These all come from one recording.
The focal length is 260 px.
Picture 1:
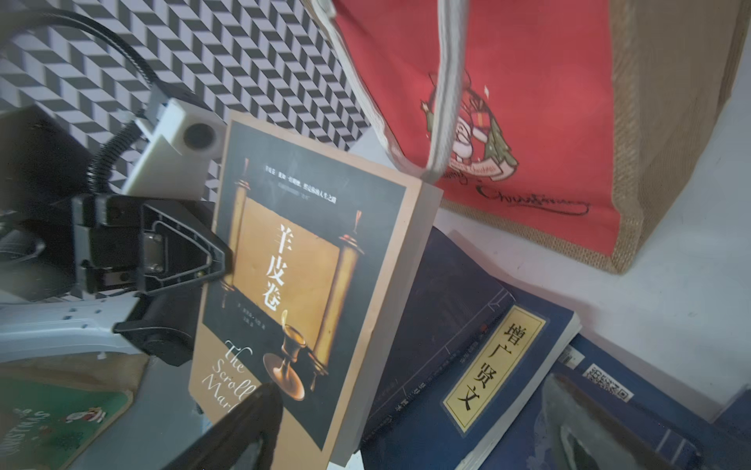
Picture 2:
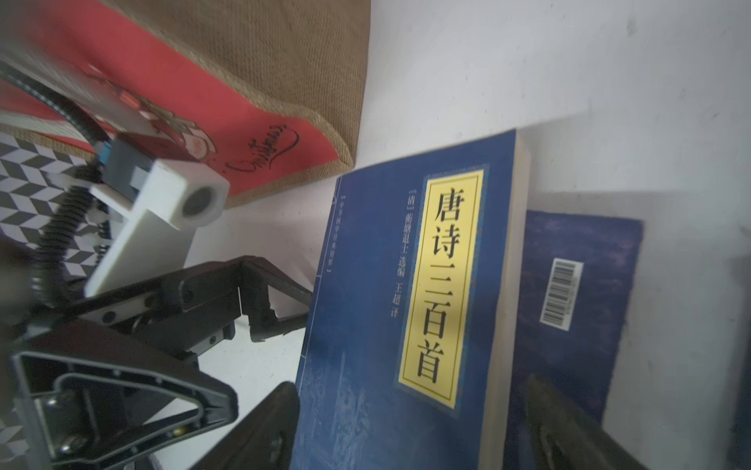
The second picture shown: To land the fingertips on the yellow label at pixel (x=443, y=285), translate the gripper twenty-two millimetres right, twenty-one millimetres up and thirty-four millimetres forward.
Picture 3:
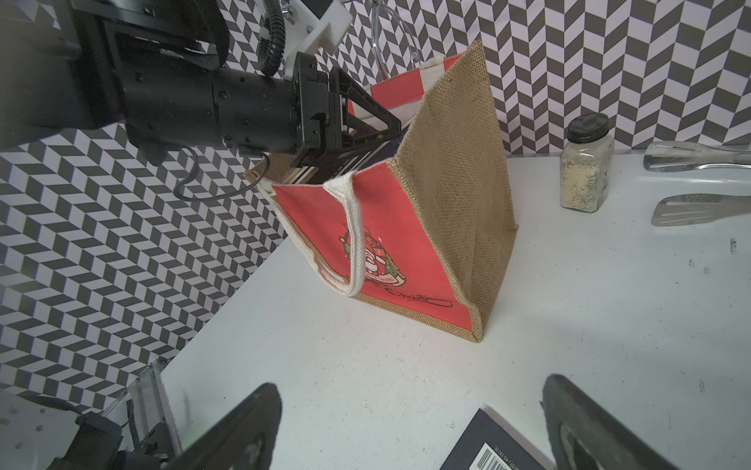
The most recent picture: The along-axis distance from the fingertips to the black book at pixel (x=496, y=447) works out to seventy-seven millimetres.
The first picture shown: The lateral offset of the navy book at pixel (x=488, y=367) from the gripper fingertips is seventy millimetres right.
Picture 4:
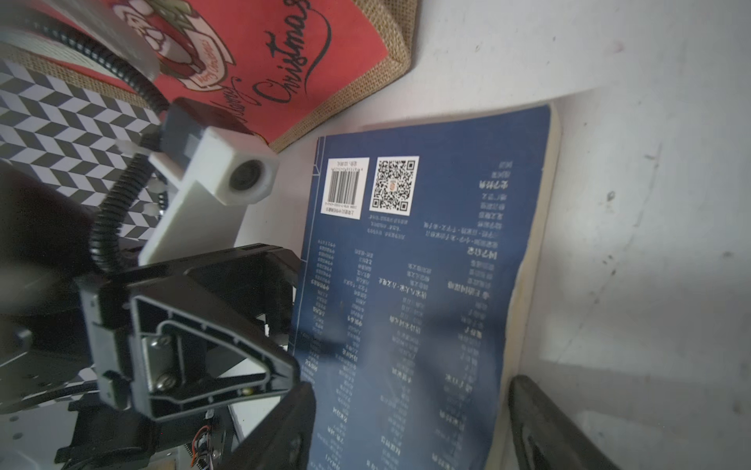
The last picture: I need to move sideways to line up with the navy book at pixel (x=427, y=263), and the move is sixteen millimetres right.
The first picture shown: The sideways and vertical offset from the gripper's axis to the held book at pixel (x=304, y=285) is fifty-one millimetres left and zero millimetres up.
